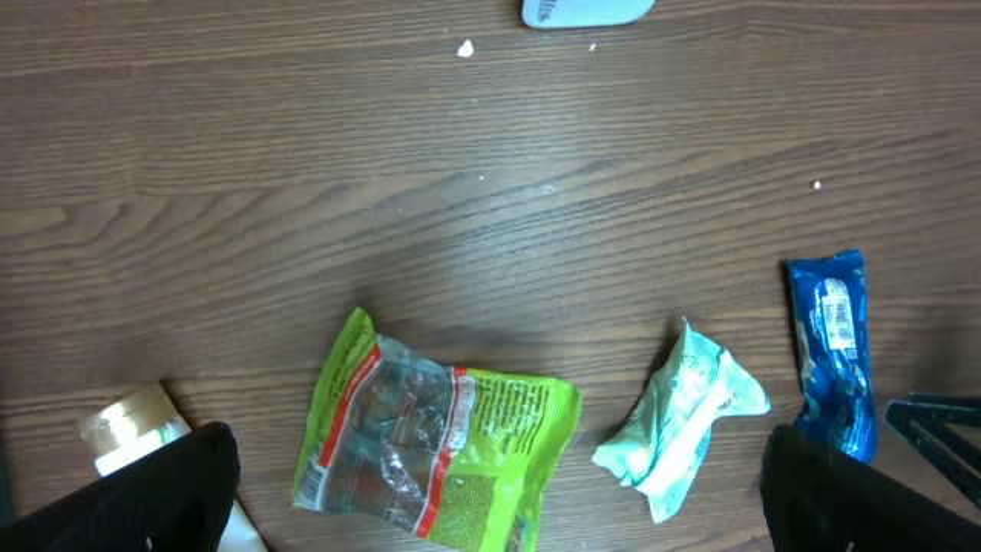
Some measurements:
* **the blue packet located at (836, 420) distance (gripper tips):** 349 millimetres
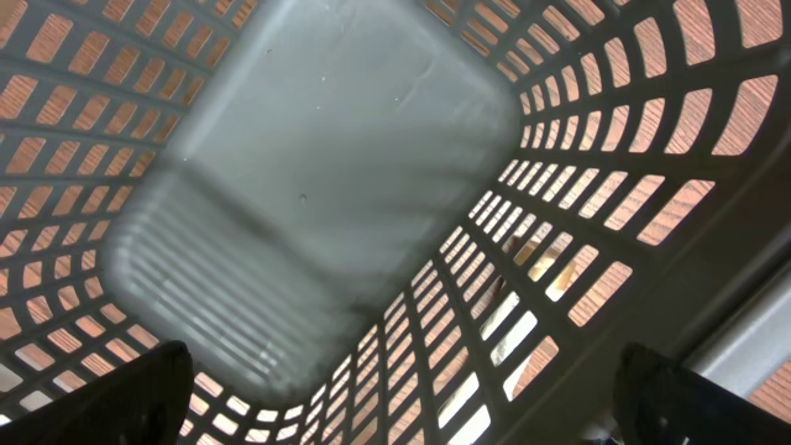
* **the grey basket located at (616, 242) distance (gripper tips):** 102 millimetres
